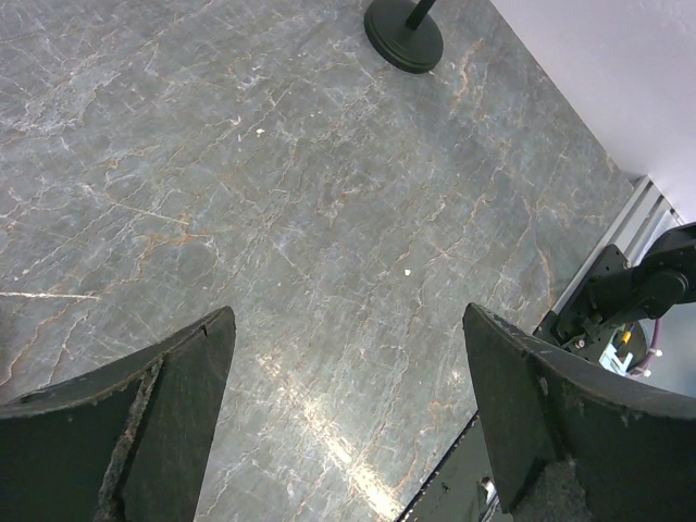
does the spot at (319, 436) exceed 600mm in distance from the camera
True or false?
false
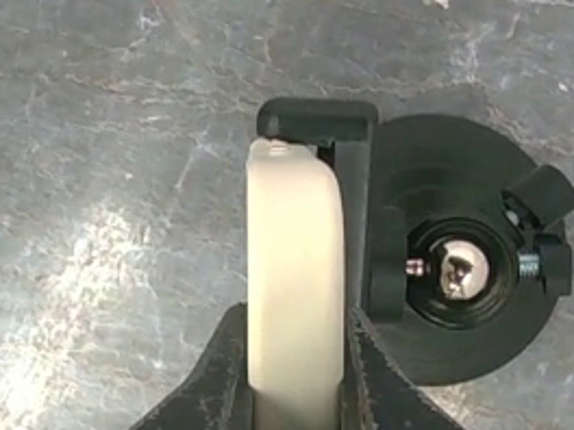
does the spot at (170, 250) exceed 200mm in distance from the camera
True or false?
true
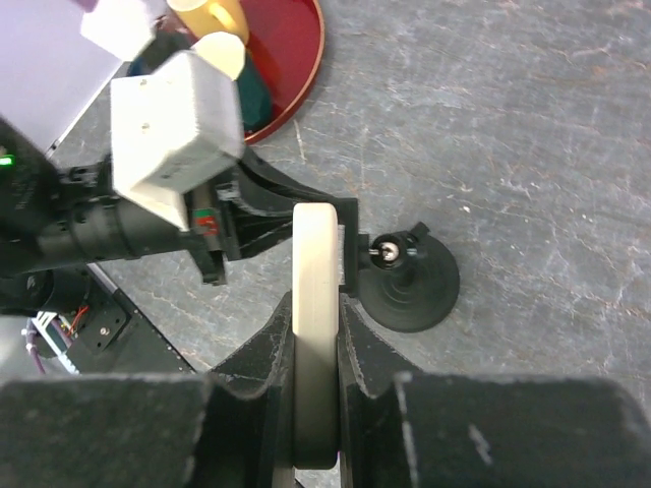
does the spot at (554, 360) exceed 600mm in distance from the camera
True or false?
false
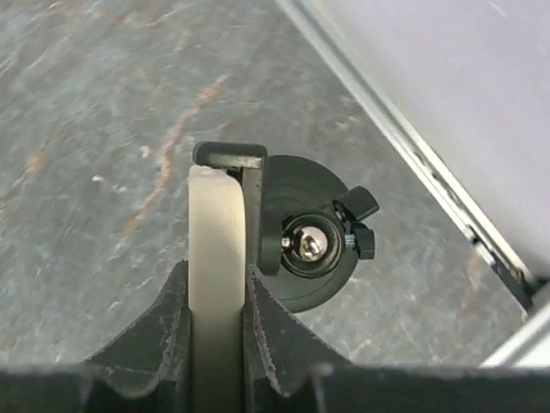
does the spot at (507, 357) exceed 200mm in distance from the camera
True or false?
true
